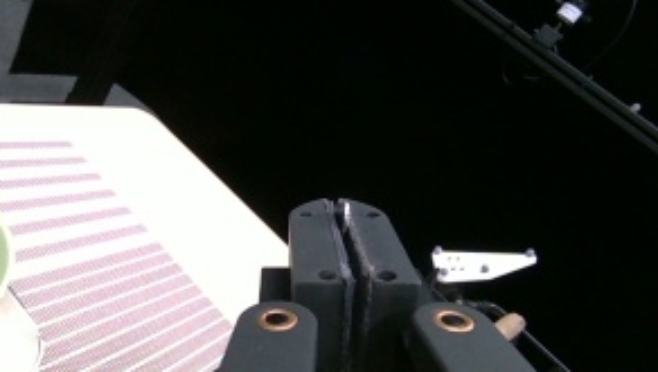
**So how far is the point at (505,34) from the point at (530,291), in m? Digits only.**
0.625

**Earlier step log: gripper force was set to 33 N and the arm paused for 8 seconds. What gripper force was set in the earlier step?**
The gripper force was set to 33 N.

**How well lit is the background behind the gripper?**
Very dark, almost black

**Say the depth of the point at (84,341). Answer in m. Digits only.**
0.288

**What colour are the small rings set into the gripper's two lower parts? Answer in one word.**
Copper

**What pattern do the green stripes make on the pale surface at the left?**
The stripes on the pale surface are pink, not green.

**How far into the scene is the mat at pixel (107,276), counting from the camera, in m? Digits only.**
0.341

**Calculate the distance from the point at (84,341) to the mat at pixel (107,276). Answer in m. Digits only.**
0.062

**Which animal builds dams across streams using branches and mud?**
Beavers build dams across streams using branches and mud.

